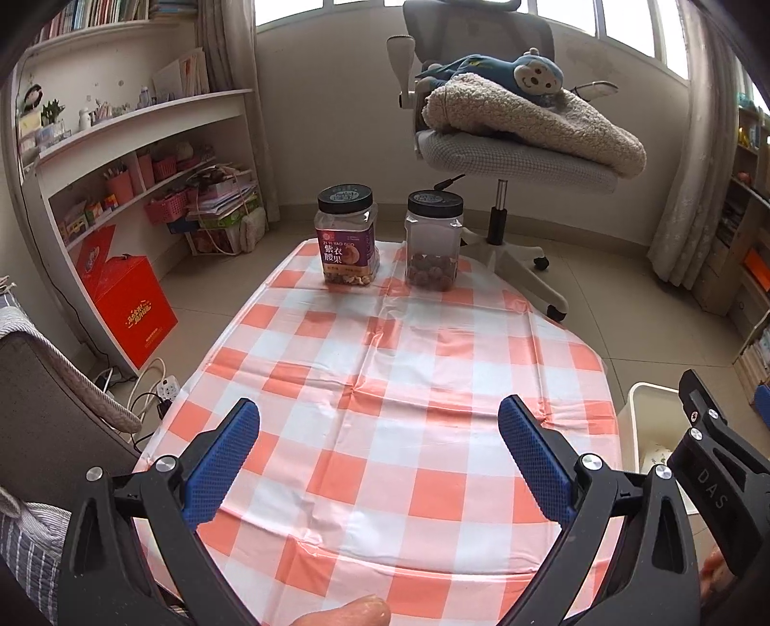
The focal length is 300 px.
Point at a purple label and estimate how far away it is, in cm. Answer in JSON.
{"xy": [346, 236], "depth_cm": 47.6}
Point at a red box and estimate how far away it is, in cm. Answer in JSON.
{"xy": [127, 304], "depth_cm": 68.0}
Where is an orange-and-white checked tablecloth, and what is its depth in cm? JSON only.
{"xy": [385, 366], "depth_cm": 40.5}
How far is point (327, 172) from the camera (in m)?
1.26
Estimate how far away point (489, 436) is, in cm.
31.5
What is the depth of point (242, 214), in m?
1.18
